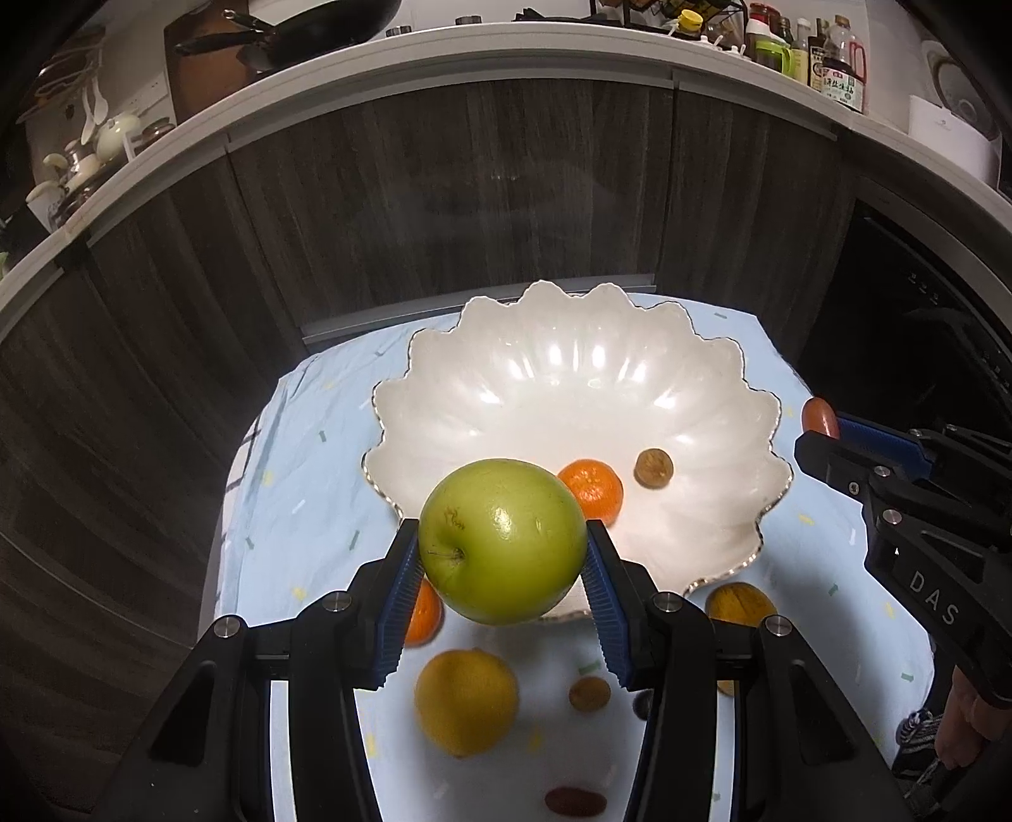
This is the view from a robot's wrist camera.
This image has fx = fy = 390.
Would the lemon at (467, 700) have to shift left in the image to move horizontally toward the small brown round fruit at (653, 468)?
no
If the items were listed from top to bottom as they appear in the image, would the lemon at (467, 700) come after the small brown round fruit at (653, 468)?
yes
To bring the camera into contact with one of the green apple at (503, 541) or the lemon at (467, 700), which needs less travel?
the green apple
